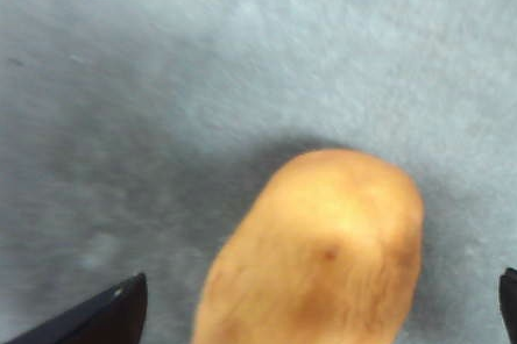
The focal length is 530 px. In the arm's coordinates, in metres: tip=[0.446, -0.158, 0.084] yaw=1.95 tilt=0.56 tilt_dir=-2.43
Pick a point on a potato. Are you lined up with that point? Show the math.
Potato: at (310, 299)
Where the gripper would land: (331, 287)
Error right in the picture ≈ -0.006 m
Error up in the picture ≈ -0.003 m
Picture right, in the arm's axes = (cos(yaw), sin(yaw)) = (cos(1.95), sin(1.95)) = (-0.370, 0.929)
Picture up, in the arm's axes = (-sin(yaw), cos(yaw)) = (-0.929, -0.370)
Move = error right * picture right + error up * picture up = -0.006 * (-0.370, 0.929) + (-0.003) * (-0.929, -0.370) = (0.005, -0.004) m
Target = tip + move = (0.446, -0.158) + (0.005, -0.004) = (0.451, -0.162) m
Distance to move = sqrt(0.005^2 + (-0.004)^2) = 0.006 m
Lined up (within 0.02 m)? 0.006 < 0.02, so yes
